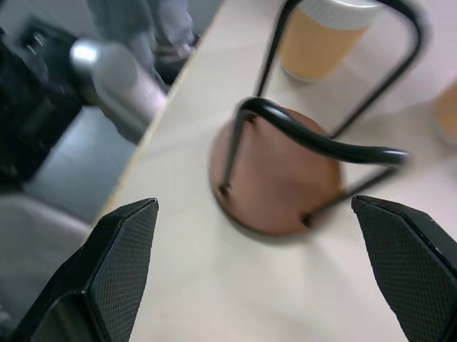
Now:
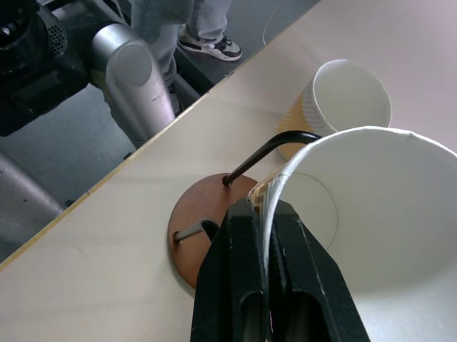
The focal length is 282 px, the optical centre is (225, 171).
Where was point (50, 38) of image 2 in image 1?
[30, 67]
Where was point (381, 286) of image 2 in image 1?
out of view
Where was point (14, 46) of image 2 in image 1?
[1, 83]
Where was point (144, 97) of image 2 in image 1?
[139, 96]
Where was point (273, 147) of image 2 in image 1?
[281, 21]
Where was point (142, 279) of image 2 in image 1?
[205, 242]
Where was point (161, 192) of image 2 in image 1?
[188, 153]
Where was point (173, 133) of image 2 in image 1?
[178, 94]
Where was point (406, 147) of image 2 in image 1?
moved
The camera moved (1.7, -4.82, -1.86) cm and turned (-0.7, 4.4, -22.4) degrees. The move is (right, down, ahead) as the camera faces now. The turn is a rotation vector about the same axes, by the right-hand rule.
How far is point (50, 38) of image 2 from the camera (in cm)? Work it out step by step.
Same point in image 1: (30, 67)
Lens distortion: small
Without the rotation = (30, 67) rotated by (0.7, -4.4, 22.4) degrees = (55, -17)
Parallax in y = -17 - 38 = -55 px
Pixels from centre = -17 - 171 = -188 px
Depth = (focal length * move down - pixels from centre * move ahead) / parallax = (282 * (-4.82) - (-188) * (-1.86)) / (-55) = (-1359.24 - 349.68) / (-55) = -1708.92 / (-55) = 31.1 cm
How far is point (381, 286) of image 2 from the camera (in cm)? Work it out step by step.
Same point in image 1: out of view, so can't triangulate
Depth by eye ~ 12.2 cm
